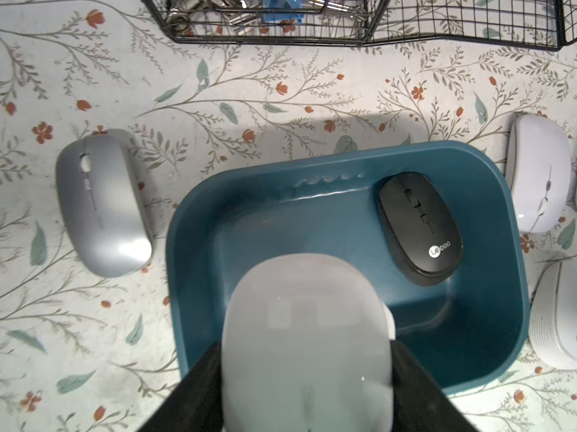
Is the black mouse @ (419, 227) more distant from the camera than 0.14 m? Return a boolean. True
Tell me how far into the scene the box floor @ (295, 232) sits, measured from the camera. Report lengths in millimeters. About 223 mm.
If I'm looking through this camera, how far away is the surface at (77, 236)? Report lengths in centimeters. About 20.1 cm.
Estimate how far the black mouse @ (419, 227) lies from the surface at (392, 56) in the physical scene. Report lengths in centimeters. About 16.3 cm.
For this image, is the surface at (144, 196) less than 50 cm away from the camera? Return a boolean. True
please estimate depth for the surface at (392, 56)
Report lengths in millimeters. About 237 mm.
